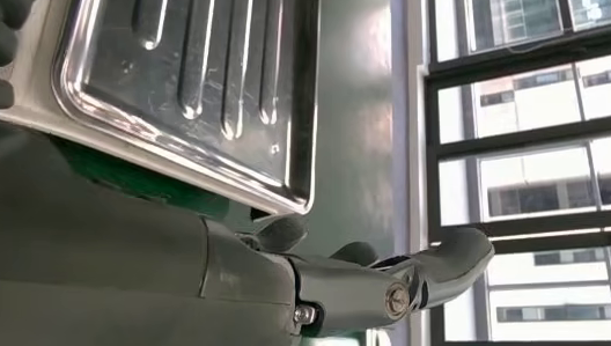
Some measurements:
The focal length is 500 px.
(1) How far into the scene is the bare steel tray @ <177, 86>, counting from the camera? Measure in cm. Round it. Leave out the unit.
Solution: 30
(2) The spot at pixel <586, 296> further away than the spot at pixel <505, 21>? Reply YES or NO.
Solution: NO
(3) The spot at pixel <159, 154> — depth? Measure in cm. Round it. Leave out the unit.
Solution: 28
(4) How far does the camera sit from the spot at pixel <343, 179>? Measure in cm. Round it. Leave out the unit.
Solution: 65
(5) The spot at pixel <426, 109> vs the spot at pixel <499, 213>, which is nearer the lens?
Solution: spot at pixel <499, 213>
